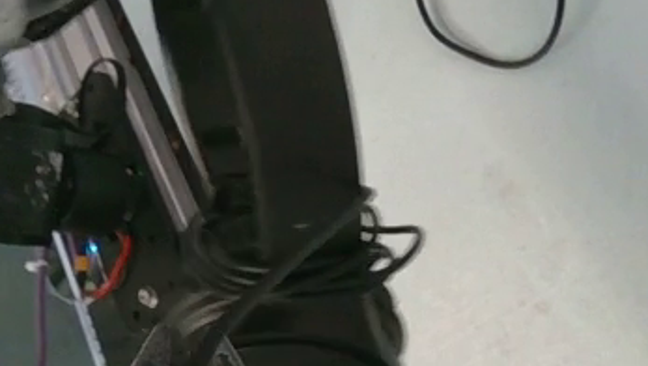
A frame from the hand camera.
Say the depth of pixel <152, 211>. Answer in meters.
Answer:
Looks like 0.561 meters.
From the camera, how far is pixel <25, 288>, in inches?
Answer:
Around 25.4 inches.
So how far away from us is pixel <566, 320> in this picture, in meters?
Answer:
That's 0.405 meters.
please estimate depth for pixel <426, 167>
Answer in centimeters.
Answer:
Approximately 45.7 centimeters.
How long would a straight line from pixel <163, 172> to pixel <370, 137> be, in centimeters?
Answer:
Approximately 16.7 centimeters.
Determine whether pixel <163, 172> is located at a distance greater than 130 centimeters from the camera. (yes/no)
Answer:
No
